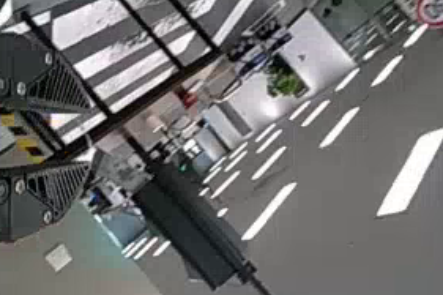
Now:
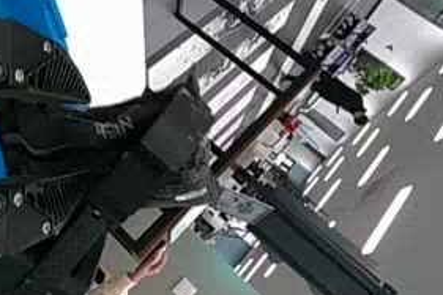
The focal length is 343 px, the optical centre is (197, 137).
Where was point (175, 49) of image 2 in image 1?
[88, 5]
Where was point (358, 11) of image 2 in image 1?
[281, 18]
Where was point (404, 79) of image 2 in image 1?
[309, 89]
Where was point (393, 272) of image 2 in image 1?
[263, 259]
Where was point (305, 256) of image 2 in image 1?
[182, 231]
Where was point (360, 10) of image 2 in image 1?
[283, 16]
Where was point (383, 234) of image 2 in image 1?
[265, 223]
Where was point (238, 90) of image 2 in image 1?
[154, 67]
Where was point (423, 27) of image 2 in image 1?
[331, 46]
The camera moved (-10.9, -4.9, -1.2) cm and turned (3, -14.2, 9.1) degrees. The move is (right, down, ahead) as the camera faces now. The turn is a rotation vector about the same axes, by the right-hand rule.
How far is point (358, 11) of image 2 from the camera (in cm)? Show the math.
Same point in image 1: (281, 18)
Lens distortion: small
With the camera's turn undone = (281, 18) rotated by (-3, 14.2, -9.1) degrees = (355, 8)
Parallax in x = 355 - 358 = -3 px, too small to triangulate
Estimated depth ≈ 839.6 cm
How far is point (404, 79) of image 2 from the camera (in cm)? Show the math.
Same point in image 1: (309, 89)
Lens distortion: small
With the camera's turn undone = (309, 89) rotated by (-3, 14.2, -9.1) degrees = (403, 76)
Parallax in y = 76 - 79 = -3 px, too small to triangulate
Estimated depth ≈ 863.6 cm
